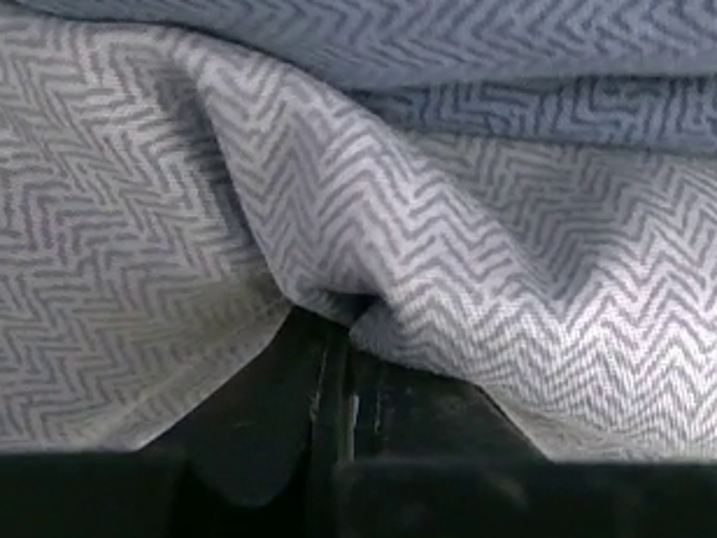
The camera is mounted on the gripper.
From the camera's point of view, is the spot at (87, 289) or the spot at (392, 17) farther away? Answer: the spot at (87, 289)
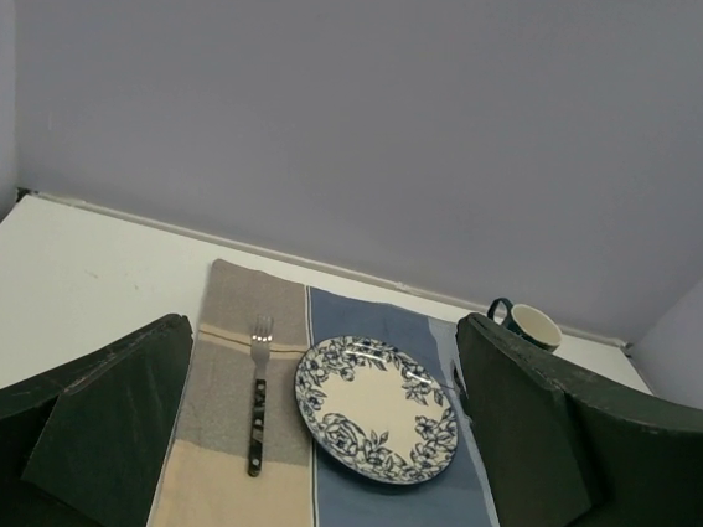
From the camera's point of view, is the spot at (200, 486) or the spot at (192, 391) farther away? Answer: the spot at (192, 391)
